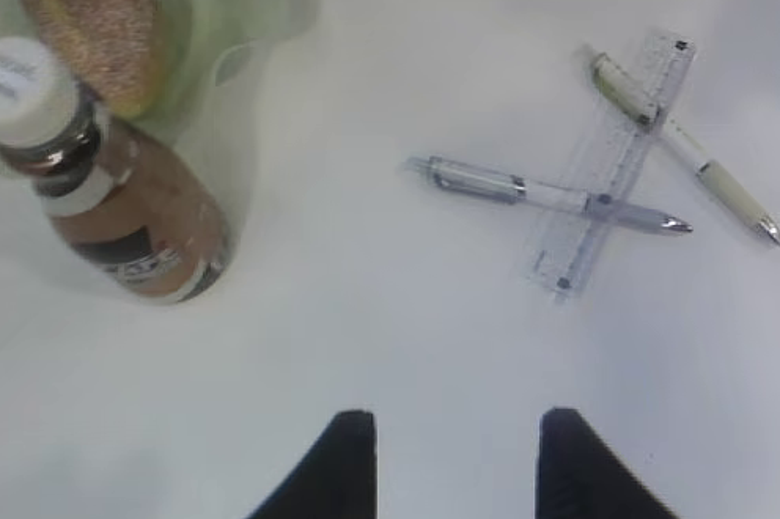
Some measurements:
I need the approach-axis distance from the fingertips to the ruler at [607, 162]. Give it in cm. 29.9 cm
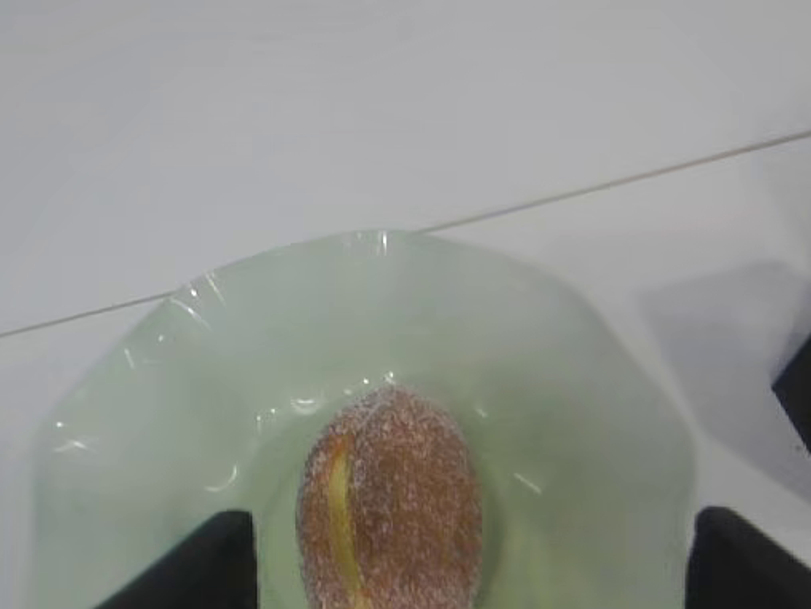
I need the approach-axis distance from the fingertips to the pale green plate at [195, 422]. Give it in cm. 16.5 cm
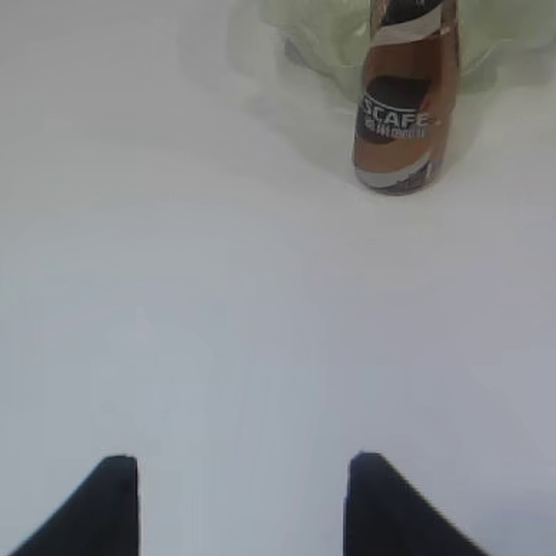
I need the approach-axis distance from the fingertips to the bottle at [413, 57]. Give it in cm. 31.5 cm
